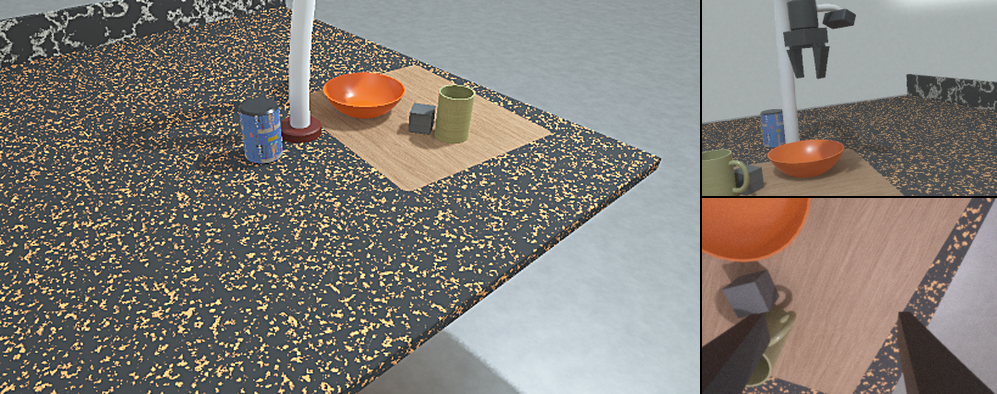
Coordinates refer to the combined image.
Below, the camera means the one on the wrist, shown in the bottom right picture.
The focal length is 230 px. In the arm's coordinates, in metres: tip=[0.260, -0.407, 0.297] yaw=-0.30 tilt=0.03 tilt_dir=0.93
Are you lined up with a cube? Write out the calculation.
Cube: pixel (751, 294)
Spot straight below the gripper: (853, 230)
Error right in the picture ≈ -0.136 m
Error up in the picture ≈ -0.075 m
Picture right, in the arm's axes = (cos(yaw), sin(yaw)) = (cos(-0.30), sin(-0.30)) = (0.955, -0.296)
Picture up, in the arm's axes = (-sin(yaw), cos(yaw)) = (0.296, 0.955)
Move = error right × picture right + error up × picture up = -0.136 × (0.955, -0.296) + (-0.075) × (0.296, 0.955) = (-0.152, -0.031) m
New position = tip + move = (0.260, -0.407) + (-0.152, -0.031) = (0.108, -0.438) m
Length of the move = √((-0.152)² + (-0.031)²) = 0.155 m
Lined up (within 0.02 m)? 0.155 ≥ 0.02, so no
